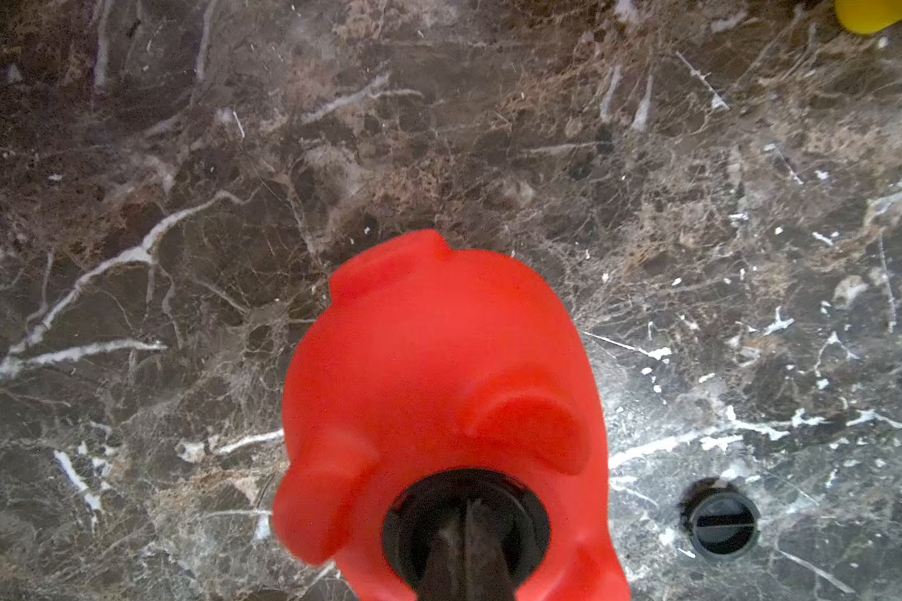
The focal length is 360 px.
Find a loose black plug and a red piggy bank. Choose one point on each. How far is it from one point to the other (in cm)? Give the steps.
Loose black plug: pixel (721, 519), depth ~ 18.3 cm
Red piggy bank: pixel (442, 389), depth ~ 8.0 cm
Offset in the image plane ~ 15.7 cm
Depth offset = 18.3 - 8.0 = 10.3 cm
Straight-line distance = sqrt(offset in the image plane**2 + depth offset**2) = sqrt(15.7**2 + 10.3**2) = 18.8 cm
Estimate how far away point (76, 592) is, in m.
0.212
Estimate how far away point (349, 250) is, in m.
0.183
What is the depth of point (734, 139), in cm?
16.8
